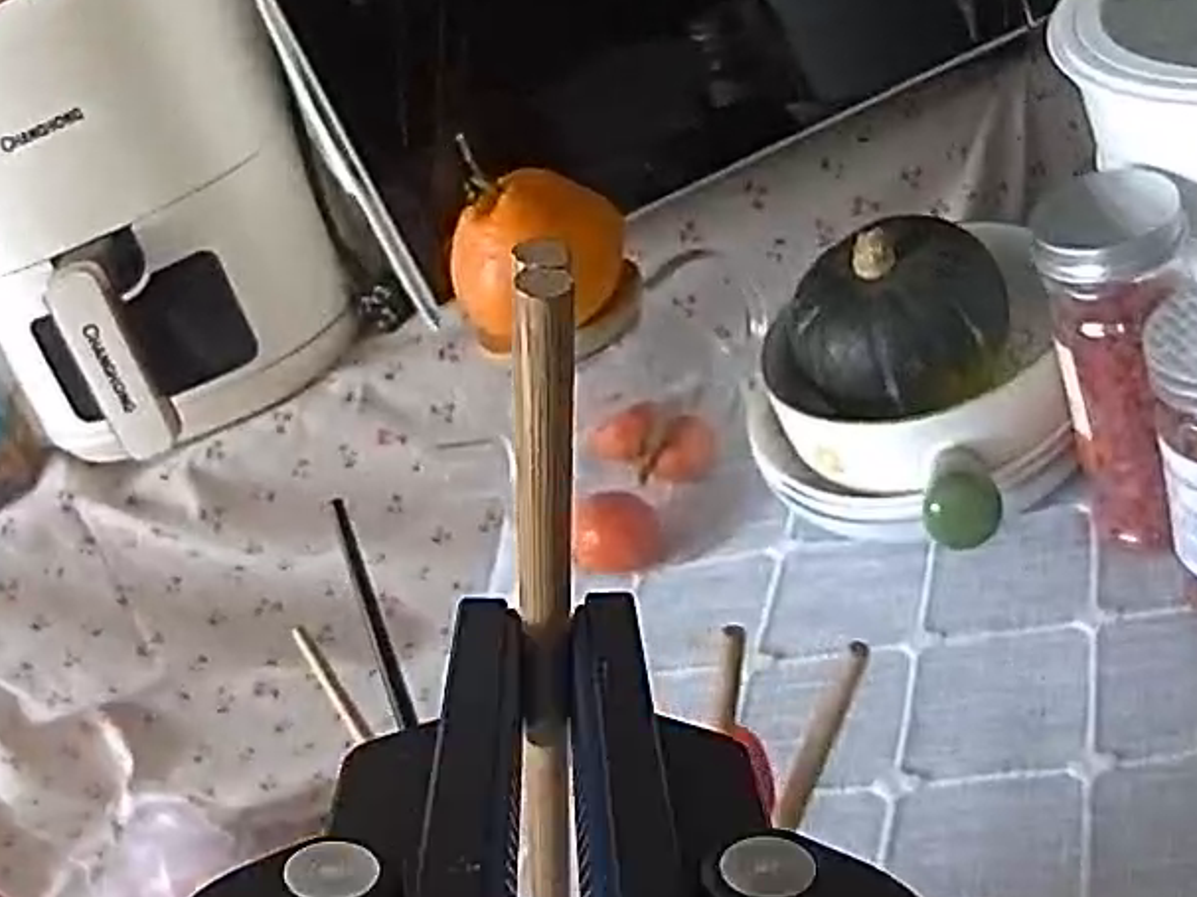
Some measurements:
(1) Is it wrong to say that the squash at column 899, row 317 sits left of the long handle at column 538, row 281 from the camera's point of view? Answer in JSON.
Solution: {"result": "yes"}
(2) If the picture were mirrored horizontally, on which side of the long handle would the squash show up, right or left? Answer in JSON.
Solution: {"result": "left"}
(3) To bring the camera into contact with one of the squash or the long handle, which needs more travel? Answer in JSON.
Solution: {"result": "the squash"}
